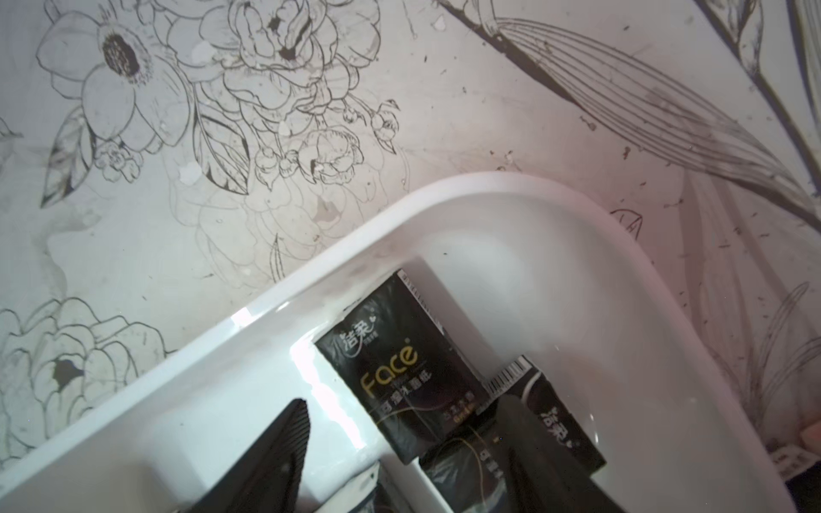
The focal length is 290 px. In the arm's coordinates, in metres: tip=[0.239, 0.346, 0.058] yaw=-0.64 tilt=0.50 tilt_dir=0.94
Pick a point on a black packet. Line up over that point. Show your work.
Black packet: pixel (389, 349)
Spot straight below the gripper: (406, 383)
Gap right in the image ≈ -0.007 m
Gap up in the image ≈ 0.013 m
Image right, in the arm's axes = (cos(yaw), sin(yaw)) = (cos(-0.64), sin(-0.64)) = (0.802, -0.597)
Image up, in the arm's axes = (-sin(yaw), cos(yaw)) = (0.597, 0.802)
Move = gap right × image right + gap up × image up = -0.007 × (0.802, -0.597) + 0.013 × (0.597, 0.802) = (0.002, 0.015) m
Goal = tip + move = (0.239, 0.346) + (0.002, 0.015) = (0.241, 0.361) m
Distance to move = √(0.002² + 0.015²) = 0.015 m
Already lined up (within 0.02 m)? 0.015 < 0.02, so yes
